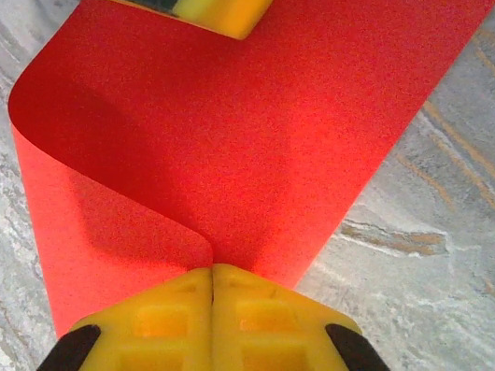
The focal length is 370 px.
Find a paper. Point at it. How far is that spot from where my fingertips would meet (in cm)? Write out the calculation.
Where the fingertips would meet: at (212, 285), depth: about 9.3 cm
Paper: at (282, 109), depth: about 9.4 cm
Forward = object depth - fingertip depth = 9.4 - 9.3 = 0.1 cm
Right of the fingertips: about 1.8 cm
Down from the fingertips: about -4.5 cm
Distance = sqrt(forward^2 + right^2 + down^2) = sqrt(0.1^2 + 1.8^2 + (-4.5)^2) = 4.8 cm
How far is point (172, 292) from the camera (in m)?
0.077
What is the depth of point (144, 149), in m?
0.104
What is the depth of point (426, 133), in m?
0.089
